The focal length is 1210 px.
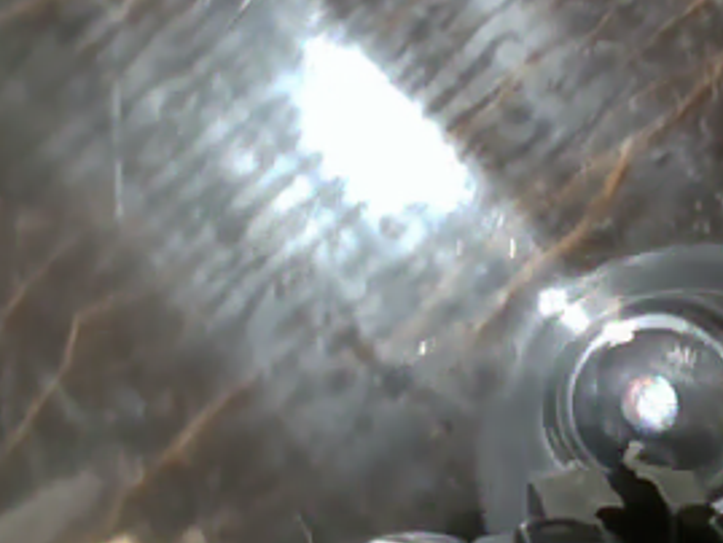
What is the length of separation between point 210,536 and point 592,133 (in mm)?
166

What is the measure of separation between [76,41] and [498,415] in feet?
0.560

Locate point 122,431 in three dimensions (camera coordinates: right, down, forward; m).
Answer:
(-0.072, 0.048, 0.370)

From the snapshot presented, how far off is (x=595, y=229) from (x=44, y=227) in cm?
16.6

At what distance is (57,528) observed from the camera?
0.372 m

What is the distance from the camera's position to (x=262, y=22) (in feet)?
1.207

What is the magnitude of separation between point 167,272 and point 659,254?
0.147 metres

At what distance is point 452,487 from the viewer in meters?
0.362

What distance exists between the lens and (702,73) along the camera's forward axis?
35.7cm

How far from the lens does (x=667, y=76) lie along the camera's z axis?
35.8cm

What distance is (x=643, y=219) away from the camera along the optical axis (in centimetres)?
35.8

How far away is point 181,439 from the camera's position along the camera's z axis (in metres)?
0.369

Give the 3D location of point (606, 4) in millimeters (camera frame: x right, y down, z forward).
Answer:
(73, -80, 360)

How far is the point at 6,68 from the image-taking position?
0.374 meters

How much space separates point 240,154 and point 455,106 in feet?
0.218

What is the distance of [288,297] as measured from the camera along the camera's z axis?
366 mm

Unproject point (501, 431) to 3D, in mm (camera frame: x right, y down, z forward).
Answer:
(41, 47, 361)

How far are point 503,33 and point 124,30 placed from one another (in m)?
0.115
